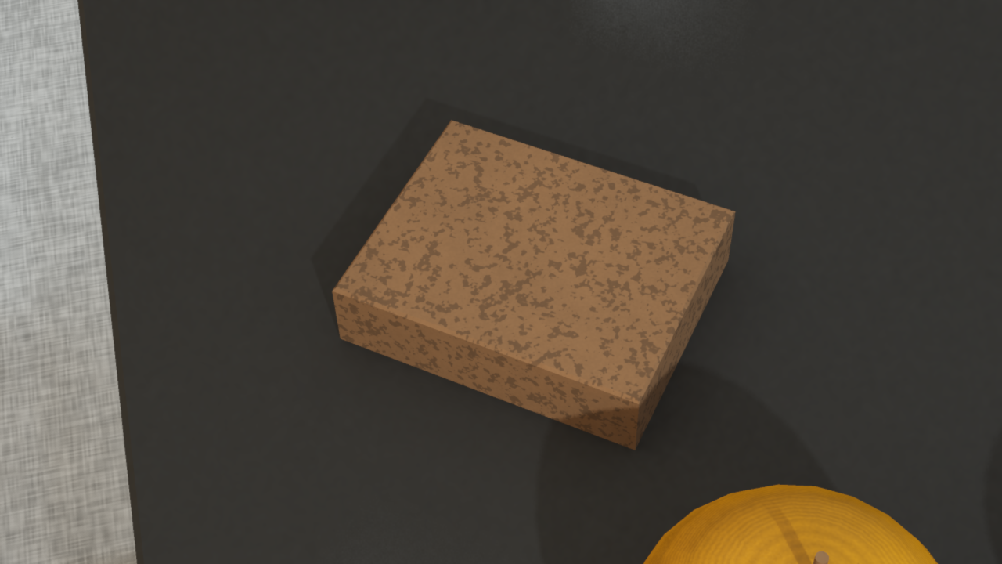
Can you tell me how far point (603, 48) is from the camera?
1.543 ft

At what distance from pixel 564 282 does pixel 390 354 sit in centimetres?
5.1

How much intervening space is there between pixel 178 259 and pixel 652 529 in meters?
0.15

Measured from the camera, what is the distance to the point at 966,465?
0.37 metres

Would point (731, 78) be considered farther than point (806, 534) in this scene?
Yes

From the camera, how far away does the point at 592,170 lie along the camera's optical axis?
40.7 centimetres

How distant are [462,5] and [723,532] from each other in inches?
9.65

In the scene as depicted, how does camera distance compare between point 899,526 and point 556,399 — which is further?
point 556,399

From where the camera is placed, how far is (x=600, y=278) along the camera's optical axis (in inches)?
15.06

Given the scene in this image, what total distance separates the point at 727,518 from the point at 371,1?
25.4cm

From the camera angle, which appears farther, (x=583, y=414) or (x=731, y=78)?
(x=731, y=78)

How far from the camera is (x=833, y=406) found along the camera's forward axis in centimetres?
38.2

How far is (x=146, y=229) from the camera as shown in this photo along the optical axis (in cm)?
42.6

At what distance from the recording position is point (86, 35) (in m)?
0.48

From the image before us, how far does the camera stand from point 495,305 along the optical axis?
0.38 m

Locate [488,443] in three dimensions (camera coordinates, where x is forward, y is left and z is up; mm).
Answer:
(377, 3, -41)

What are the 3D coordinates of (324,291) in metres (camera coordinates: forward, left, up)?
(0.410, 0.049, -0.003)
